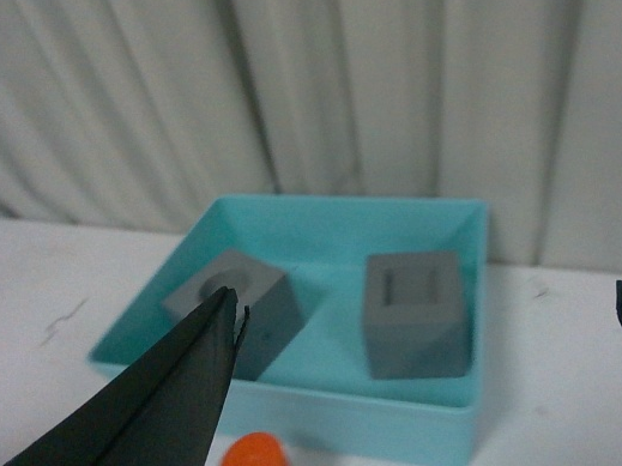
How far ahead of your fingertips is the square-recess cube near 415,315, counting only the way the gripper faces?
0.217 m

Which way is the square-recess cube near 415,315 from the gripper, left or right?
right

